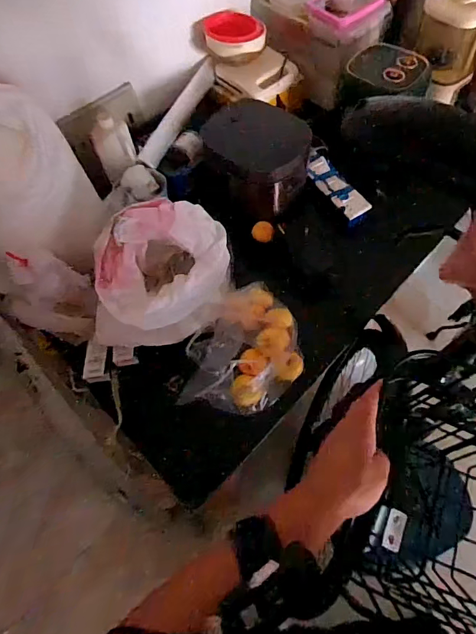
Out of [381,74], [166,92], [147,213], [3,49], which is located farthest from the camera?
[166,92]

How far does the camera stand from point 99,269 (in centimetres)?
92.9

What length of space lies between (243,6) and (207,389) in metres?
1.311

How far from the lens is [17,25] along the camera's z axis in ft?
3.382

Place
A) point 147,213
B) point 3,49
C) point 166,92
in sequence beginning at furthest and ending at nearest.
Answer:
point 166,92 → point 3,49 → point 147,213

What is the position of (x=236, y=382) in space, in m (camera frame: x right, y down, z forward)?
(0.002, 0.137, 1.014)

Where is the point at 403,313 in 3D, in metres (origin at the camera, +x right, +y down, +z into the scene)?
(0.634, -0.035, 1.554)

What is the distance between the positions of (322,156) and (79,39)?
31.26 inches

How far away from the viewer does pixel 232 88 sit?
4.373 feet

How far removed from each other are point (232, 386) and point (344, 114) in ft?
3.185

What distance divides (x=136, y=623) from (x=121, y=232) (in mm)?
717

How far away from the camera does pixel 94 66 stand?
1.170 m

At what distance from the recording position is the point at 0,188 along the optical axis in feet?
3.039

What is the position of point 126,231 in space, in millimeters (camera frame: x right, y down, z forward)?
(-239, -201, 912)

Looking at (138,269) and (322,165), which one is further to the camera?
(322,165)

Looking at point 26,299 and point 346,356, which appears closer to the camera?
point 26,299

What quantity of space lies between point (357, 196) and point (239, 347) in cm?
59.2

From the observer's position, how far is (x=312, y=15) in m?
1.230

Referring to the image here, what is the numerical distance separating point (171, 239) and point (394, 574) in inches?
28.18

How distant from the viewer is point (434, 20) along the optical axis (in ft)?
3.926

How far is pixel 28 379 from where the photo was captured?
786 mm

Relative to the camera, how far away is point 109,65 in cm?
118.6

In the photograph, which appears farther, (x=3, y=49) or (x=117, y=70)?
(x=117, y=70)
